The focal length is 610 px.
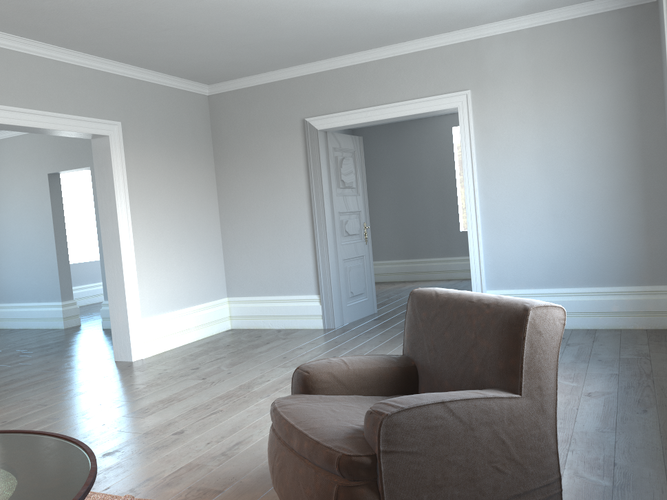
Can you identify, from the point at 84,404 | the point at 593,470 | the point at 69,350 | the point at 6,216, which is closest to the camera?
the point at 593,470

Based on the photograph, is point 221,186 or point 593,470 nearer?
point 593,470

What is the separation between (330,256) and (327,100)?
1.60 m

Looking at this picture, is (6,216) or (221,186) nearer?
(221,186)

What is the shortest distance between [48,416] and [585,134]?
4.70m

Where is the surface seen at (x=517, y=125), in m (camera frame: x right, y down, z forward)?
(1.64, -1.11, 5.44)

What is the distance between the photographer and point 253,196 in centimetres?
670

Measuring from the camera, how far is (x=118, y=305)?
18.4ft

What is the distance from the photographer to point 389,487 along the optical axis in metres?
1.84

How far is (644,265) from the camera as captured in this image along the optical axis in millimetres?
5103

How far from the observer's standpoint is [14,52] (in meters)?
4.68

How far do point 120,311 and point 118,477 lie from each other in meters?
2.90

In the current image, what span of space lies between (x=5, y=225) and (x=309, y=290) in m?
4.86

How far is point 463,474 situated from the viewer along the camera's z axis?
1940 mm

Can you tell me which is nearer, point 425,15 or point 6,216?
point 425,15

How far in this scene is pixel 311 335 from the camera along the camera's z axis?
612cm

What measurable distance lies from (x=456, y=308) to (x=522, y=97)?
361cm

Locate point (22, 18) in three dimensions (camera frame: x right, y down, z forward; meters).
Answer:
(-2.19, -1.63, 4.26)

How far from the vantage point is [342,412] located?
2.20 metres

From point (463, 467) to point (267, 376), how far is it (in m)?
2.83

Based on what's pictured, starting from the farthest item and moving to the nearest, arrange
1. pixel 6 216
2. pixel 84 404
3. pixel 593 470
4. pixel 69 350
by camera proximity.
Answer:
pixel 6 216 > pixel 69 350 > pixel 84 404 > pixel 593 470

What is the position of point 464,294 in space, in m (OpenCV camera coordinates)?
(0.52, 0.17, 2.43)

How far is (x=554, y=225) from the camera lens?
538cm
